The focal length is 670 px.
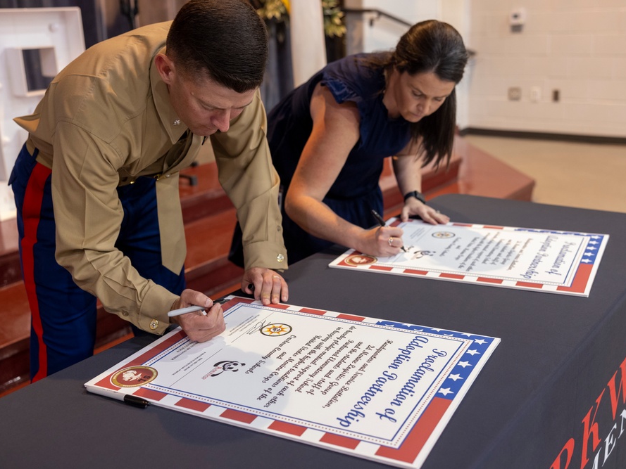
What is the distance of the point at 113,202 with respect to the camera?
1.16m

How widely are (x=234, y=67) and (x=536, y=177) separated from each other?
464 centimetres

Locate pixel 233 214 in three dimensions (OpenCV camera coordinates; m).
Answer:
(-0.43, -0.11, 3.61)

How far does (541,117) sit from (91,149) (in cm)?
617

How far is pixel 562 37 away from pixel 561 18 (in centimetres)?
17

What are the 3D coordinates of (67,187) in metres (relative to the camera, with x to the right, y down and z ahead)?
(-0.40, -0.08, 1.11)

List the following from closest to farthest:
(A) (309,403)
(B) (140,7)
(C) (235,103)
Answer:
(A) (309,403), (C) (235,103), (B) (140,7)

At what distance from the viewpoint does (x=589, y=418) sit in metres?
1.21

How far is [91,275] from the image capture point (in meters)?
1.13

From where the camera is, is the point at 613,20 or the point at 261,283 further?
the point at 613,20

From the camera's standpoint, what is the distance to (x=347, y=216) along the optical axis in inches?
76.0

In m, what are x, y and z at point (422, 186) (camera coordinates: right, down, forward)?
(0.72, -0.32, 4.40)

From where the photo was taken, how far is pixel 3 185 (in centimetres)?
305

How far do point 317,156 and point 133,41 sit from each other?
540 mm

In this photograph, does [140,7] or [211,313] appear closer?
[211,313]

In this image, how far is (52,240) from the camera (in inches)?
53.2

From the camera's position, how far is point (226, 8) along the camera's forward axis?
3.35 feet

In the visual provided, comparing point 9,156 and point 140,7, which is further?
point 140,7

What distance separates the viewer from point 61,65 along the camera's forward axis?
3187 mm

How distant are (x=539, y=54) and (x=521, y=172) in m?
2.02

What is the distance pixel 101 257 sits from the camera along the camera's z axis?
1.13 meters

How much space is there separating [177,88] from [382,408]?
0.62 meters

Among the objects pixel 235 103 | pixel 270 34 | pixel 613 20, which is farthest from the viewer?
pixel 613 20
